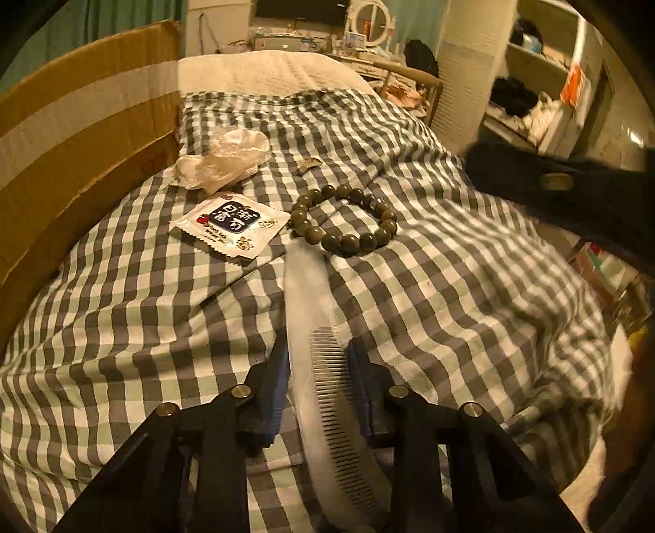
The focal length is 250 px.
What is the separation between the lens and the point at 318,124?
26.5cm

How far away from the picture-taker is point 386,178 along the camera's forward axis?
0.212m

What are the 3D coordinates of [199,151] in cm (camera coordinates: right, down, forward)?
(-12.5, -13.6, 22.0)

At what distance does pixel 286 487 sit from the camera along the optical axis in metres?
0.079

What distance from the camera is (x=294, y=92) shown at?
311 mm

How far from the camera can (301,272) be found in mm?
148

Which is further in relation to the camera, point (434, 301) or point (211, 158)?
point (211, 158)

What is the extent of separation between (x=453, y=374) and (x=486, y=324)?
37mm

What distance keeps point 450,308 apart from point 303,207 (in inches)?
4.85

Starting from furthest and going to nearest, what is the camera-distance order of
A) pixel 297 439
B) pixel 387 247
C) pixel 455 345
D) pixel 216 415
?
pixel 387 247 → pixel 455 345 → pixel 297 439 → pixel 216 415

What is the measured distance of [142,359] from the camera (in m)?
0.095

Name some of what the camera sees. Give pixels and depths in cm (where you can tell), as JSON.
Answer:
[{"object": "dark bead bracelet", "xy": [352, 244]}, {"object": "white printed sachet", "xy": [231, 224], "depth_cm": 16.1}, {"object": "small tan scrap", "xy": [309, 164], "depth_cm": 22.9}, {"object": "clear sleeve", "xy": [324, 369]}, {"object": "checked bedspread", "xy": [450, 287], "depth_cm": 13.7}, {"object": "crumpled white bag", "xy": [223, 160], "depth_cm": 16.3}]

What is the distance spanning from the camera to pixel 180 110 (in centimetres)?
16.3

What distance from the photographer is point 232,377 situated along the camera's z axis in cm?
10.6

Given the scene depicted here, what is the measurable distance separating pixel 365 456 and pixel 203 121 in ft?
1.128

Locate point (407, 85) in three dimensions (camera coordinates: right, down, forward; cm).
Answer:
(60.3, -130.7, 124.0)

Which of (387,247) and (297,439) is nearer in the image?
(297,439)

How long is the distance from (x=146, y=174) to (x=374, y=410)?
239 mm
